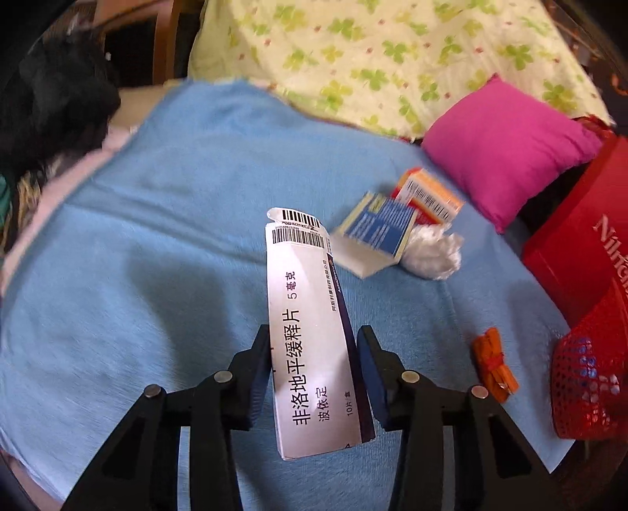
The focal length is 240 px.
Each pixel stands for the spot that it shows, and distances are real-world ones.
### Tell me how far it is between point (469,268) and point (283,436).
277 millimetres

### Which has the larger distance to the camera, point (469,268) or point (257,131)?
Point (257,131)

### the depth at point (270,129)?
411 millimetres

### What is the true 3D distance from point (288,424) to point (225,326)?
97 millimetres

### Give me the range from the camera to point (283,436).
79 millimetres

### Could you figure out which of point (225,326) and point (399,85) is farther away?
Point (399,85)

### Point (288,424) is how far from the camera?
82 millimetres

